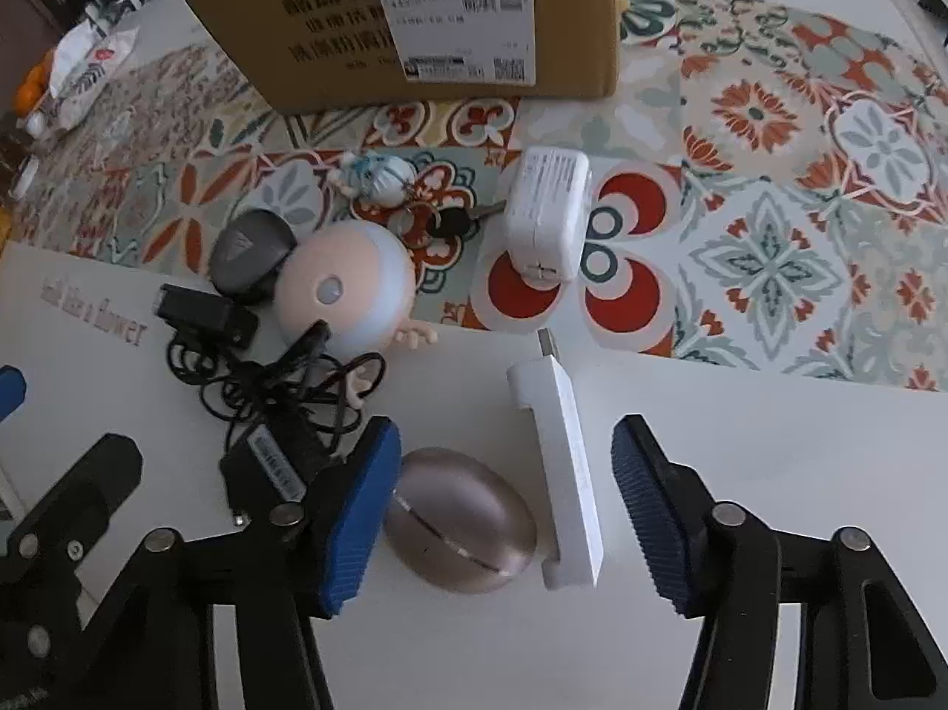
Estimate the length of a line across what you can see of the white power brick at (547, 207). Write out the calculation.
Actual span ~ 5.8 cm
Edge pixels: (535, 281), (557, 147)
Span in the image = sqrt((557 - 535)**2 + (281 - 147)**2) = 136 px
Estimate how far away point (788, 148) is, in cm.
20.5
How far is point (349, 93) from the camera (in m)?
0.250
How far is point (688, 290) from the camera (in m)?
0.191
